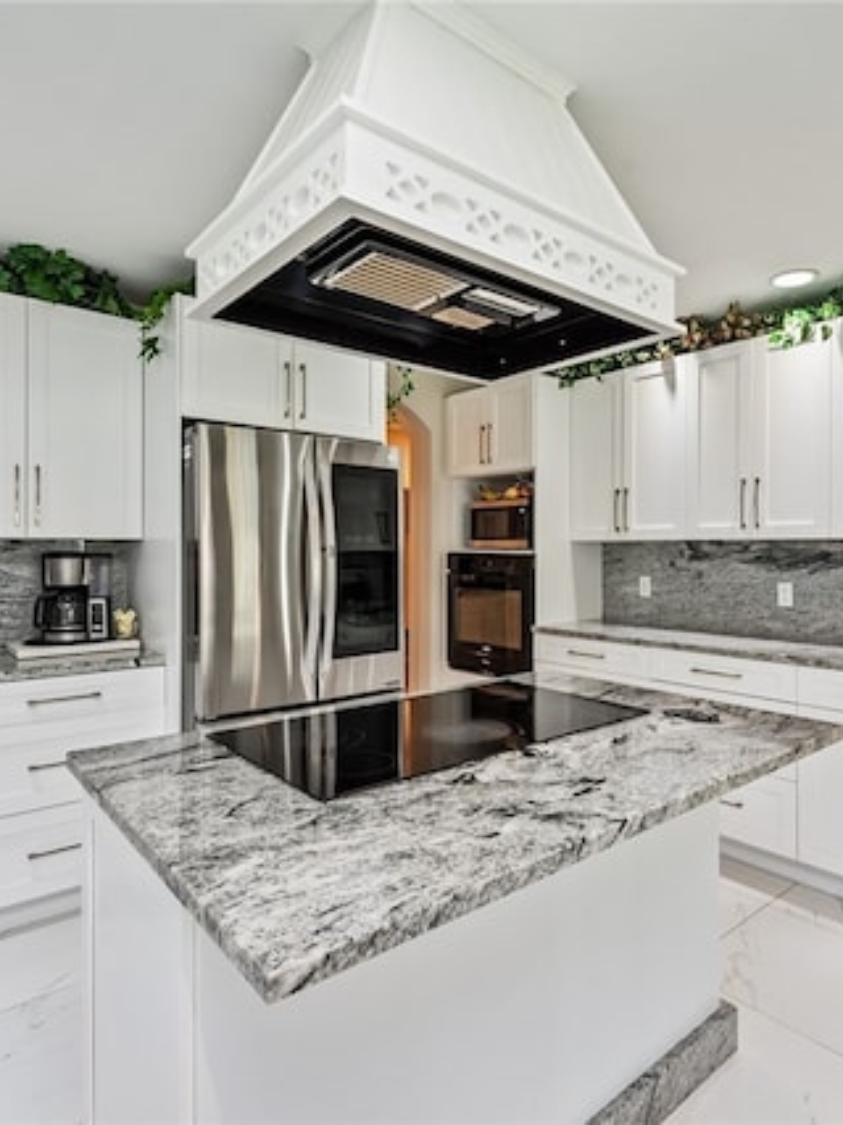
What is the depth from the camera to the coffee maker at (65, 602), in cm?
287.5
